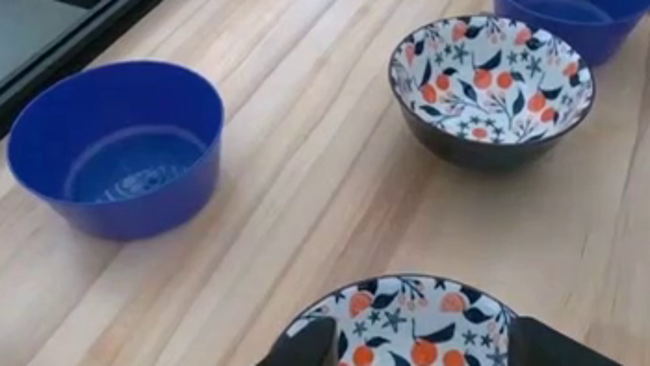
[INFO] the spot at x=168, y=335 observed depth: 30.9 centimeters
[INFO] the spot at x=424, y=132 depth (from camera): 33.6 centimeters
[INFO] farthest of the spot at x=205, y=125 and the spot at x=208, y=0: The spot at x=208, y=0
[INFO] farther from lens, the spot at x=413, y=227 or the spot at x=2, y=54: The spot at x=2, y=54
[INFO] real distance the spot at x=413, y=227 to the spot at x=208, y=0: 28.9 centimeters
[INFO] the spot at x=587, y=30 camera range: 40.0 centimeters
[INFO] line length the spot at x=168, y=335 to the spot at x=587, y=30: 32.6 centimeters
